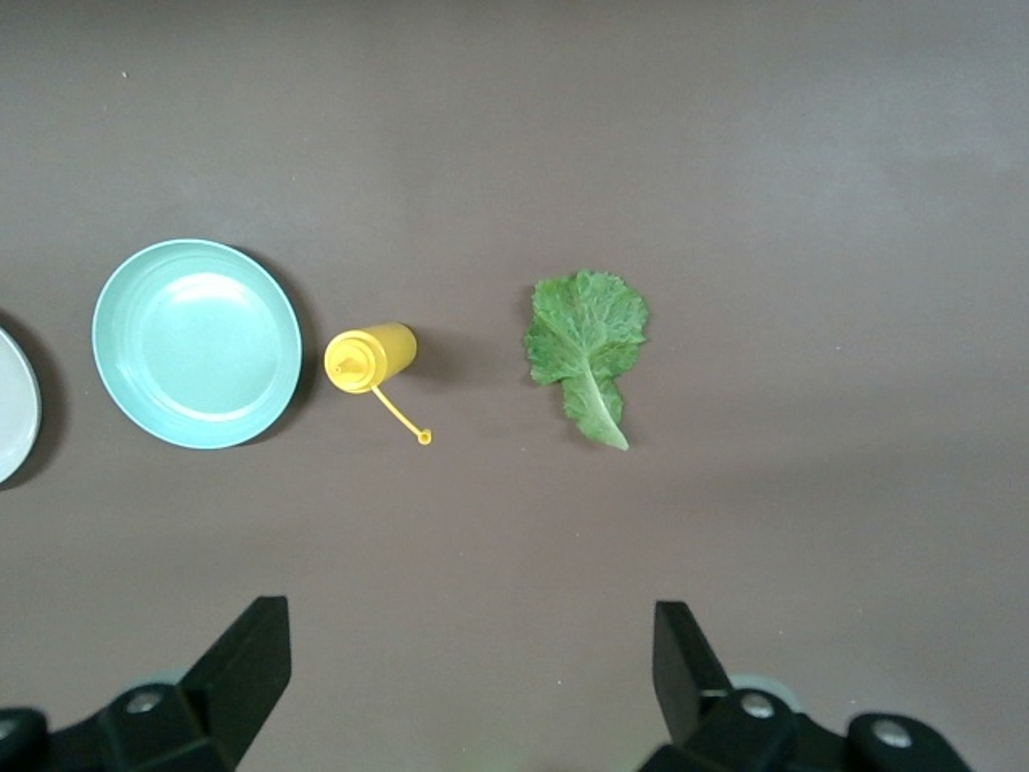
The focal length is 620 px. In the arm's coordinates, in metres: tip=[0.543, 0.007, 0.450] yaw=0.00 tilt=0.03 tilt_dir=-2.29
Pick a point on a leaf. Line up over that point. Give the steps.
Leaf: pixel (584, 336)
Where the gripper would land: (513, 384)
Error right in the image ≈ 0.068 m
Error up in the image ≈ 0.046 m
Image right, in the arm's axes = (cos(yaw), sin(yaw)) = (cos(0.00), sin(0.00)) = (1.000, 0.000)
Image up, in the arm's axes = (-sin(yaw), cos(yaw)) = (0.000, 1.000)
Move = error right × image right + error up × image up = 0.068 × (1.000, 0.000) + 0.046 × (0.000, 1.000) = (0.068, 0.046) m
Goal = tip + move = (0.543, 0.007) + (0.068, 0.046) = (0.611, 0.053) m
Length of the move = √(0.068² + 0.046²) = 0.082 m
Lined up already (within 0.02 m)? 0.082 ≥ 0.02, so no
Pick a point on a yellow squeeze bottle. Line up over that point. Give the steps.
Yellow squeeze bottle: pixel (365, 357)
Where the gripper would land: (513, 384)
Error right in the image ≈ -0.105 m
Error up in the image ≈ 0.041 m
Image right, in the arm's axes = (cos(yaw), sin(yaw)) = (cos(0.00), sin(0.00)) = (1.000, 0.000)
Image up, in the arm's axes = (-sin(yaw), cos(yaw)) = (0.000, 1.000)
Move = error right × image right + error up × image up = -0.105 × (1.000, 0.000) + 0.041 × (0.000, 1.000) = (-0.105, 0.041) m
Goal = tip + move = (0.543, 0.007) + (-0.105, 0.041) = (0.438, 0.048) m
Length of the move = √((-0.105)² + 0.041²) = 0.113 m
Lined up already (within 0.02 m)? 0.113 ≥ 0.02, so no
